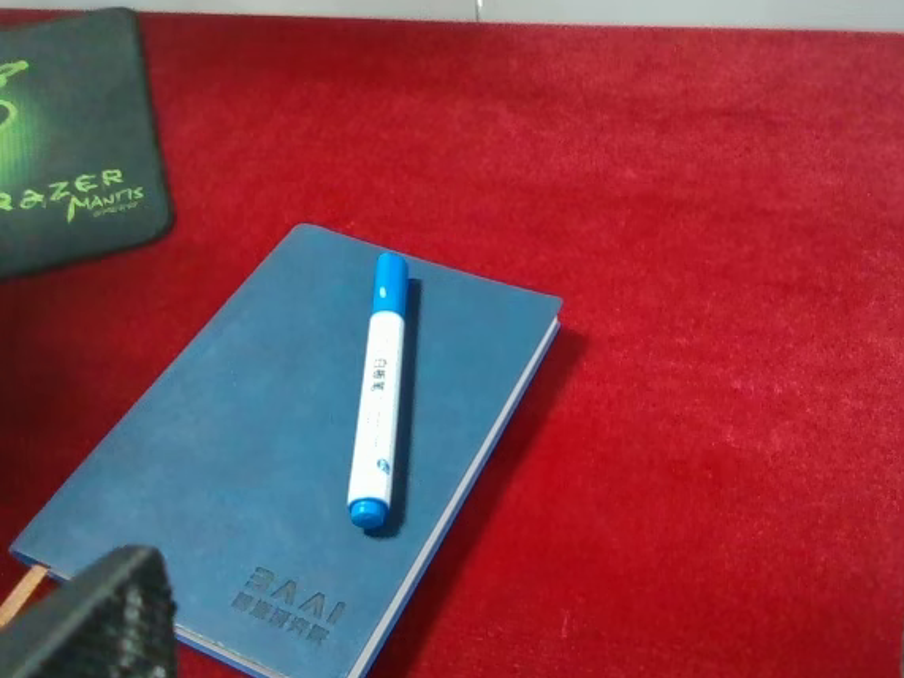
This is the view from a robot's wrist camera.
the pen seen at column 371, row 479 left/right of gripper = Left
axial distance tip to the pen seen at column 371, row 479 = 235 millimeters
